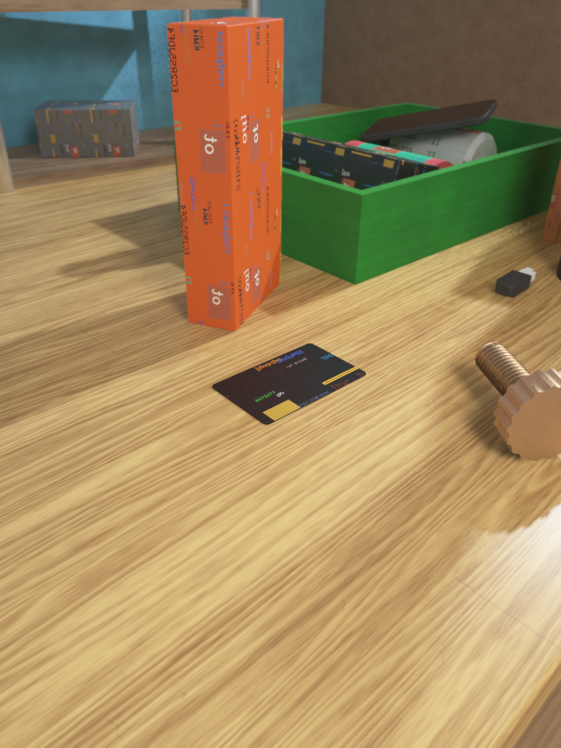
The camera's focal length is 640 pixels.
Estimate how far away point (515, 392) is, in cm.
32.1
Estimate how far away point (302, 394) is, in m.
0.387
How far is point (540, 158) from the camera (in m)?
0.652
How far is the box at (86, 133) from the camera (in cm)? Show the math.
Physical size ≈ 7.5 cm
Opposite edges: (86, 101), (86, 156)
Size in the image = 156 − 101 = 55 px
Depth = focal length × physical size ÷ size in the image = 640 × 7.5 ÷ 55 = 87.3 cm
